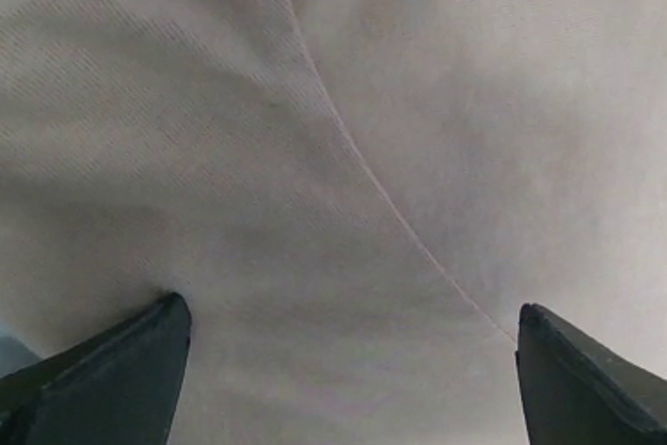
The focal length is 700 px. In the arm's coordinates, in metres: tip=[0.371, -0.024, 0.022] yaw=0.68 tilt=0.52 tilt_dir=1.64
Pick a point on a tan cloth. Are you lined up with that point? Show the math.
Tan cloth: pixel (370, 77)
Spot straight below the gripper: (336, 295)
Gap right in the picture ≈ 0.010 m
Gap up in the picture ≈ 0.047 m
Picture right, in the arm's axes = (cos(yaw), sin(yaw)) = (cos(0.68), sin(0.68)) = (0.778, 0.629)
Picture up, in the arm's axes = (-sin(yaw), cos(yaw)) = (-0.629, 0.778)
Move = gap right · picture right + gap up · picture up = 0.010 · (0.778, 0.629) + 0.047 · (-0.629, 0.778) = (-0.022, 0.043) m
Goal = tip + move = (0.371, -0.024) + (-0.022, 0.043) = (0.349, 0.019) m
Length of the move = √((-0.022)² + 0.043²) = 0.048 m
Lined up (within 0.02 m)? 0.048 ≥ 0.02, so no
